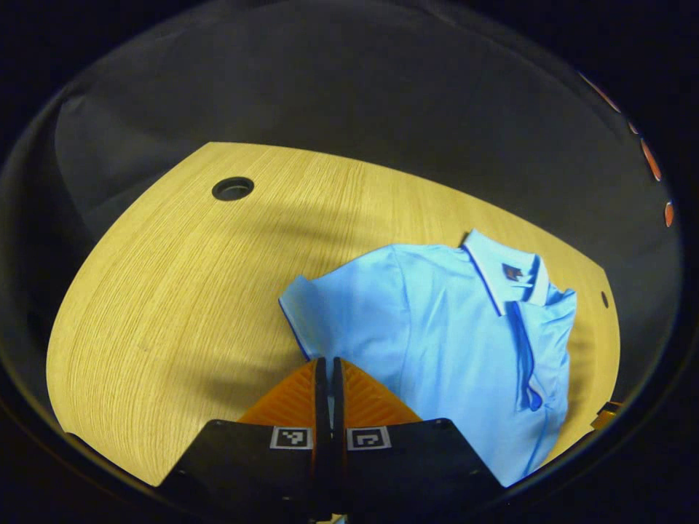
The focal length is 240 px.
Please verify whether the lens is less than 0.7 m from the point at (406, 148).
Yes
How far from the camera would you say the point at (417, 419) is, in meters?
0.076 m
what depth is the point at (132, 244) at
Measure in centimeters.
18.0 cm
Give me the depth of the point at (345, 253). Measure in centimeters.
23.9 cm
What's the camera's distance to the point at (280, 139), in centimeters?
32.5 cm
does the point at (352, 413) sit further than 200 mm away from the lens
No
